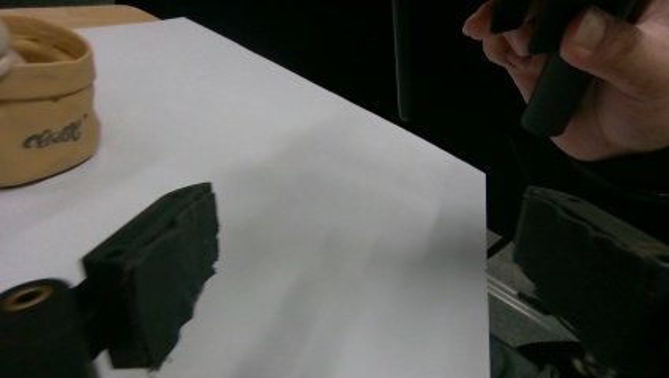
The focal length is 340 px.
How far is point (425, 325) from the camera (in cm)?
24.2
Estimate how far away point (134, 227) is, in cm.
7.0
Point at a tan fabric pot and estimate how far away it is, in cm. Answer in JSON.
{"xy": [44, 101], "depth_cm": 19.1}
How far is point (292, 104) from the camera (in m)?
0.427
